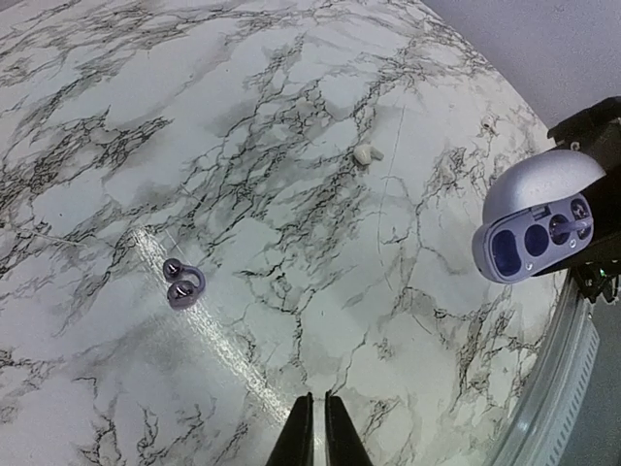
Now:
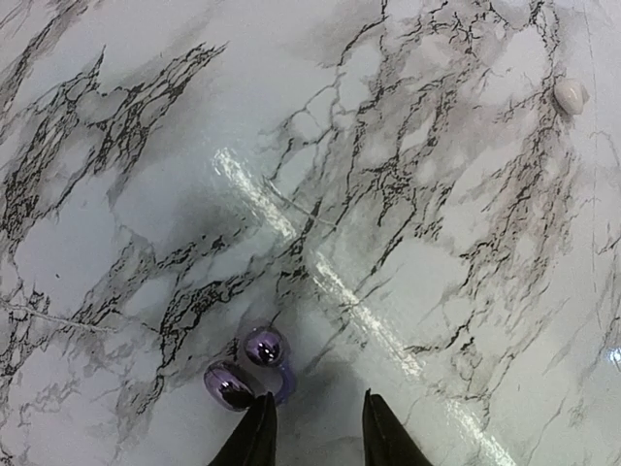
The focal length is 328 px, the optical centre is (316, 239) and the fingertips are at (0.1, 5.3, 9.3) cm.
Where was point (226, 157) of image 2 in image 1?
[165, 171]
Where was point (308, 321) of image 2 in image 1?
[191, 249]
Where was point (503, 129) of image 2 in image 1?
[311, 172]
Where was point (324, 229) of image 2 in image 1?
[205, 208]
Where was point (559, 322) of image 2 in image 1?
[350, 278]
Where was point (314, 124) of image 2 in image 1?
[208, 162]
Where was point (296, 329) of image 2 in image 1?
[185, 252]
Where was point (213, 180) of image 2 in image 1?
[157, 180]
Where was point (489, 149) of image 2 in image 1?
[300, 181]
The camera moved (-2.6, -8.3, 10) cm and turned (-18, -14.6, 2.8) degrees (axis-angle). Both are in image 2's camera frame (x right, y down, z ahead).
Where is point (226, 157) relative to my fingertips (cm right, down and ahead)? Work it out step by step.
In image 1: (165, 171)
Lens distortion: large, but it mostly cancels out here
Without the rotation = (165, 171) rotated by (18, 14.6, -2.8) degrees = (241, 69)
Disparity in y = 69 - 157 = -88 px
Pixels from centre = 69 - 239 = -170 px
Depth = (focal length × move down - pixels from centre × move ahead) / disparity = (328 × (-8.3) - (-170) × 10) / (-88) = (-2722.4 - (-1700)) / (-88) = -1022.4 / (-88) = 11.6 cm
Right of the camera ≈ -3.3 cm
Down from the camera ≈ -3.0 cm
From the fingertips = (right, down, depth) - fingertips = (-3.3, -3.0, 11.6) - (0.1, 5.3, 9.3) = (-3.4, -8.3, 2.3) cm
Is that point where the fingertips would close? no
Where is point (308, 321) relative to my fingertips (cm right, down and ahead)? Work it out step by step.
In image 1: (191, 249)
Lens distortion: small
Without the rotation = (191, 249) rotated by (18, 14.6, -2.8) degrees = (276, 150)
Disparity in y = 150 - 321 = -171 px
Pixels from centre = 150 - 239 = -89 px
Depth = (focal length × move down - pixels from centre × move ahead) / disparity = (328 × (-8.3) - (-89) × 10) / (-171) = (-2722.4 - (-890)) / (-171) = -1832.4 / (-171) = 10.7 cm
Right of the camera = (x - centre x) × depth / focal length = (308 - 316) × 10.7 / 328 = -0.3 cm
Down from the camera = (y - centre y) × depth / focal length = (321 - 239) × 10.7 / 328 = 2.7 cm
From the fingertips = (right, down, depth) - fingertips = (-0.3, 2.7, 10.7) - (0.1, 5.3, 9.3) = (-0.4, -2.6, 1.4) cm
Is that point where the fingertips would close? no
